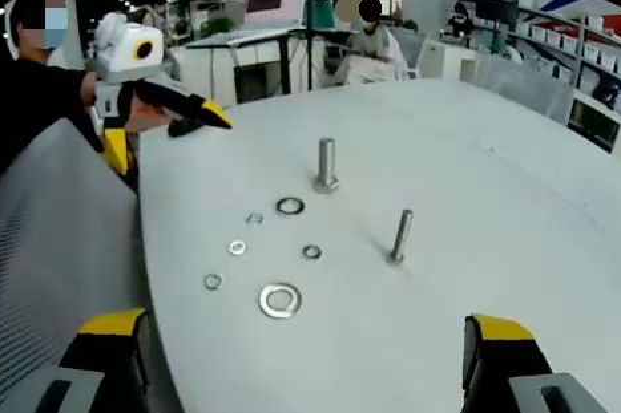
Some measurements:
How wide does the washer at (275, 314) measure?

about 35 mm

The washer at (275, 314) — depth?

about 215 mm

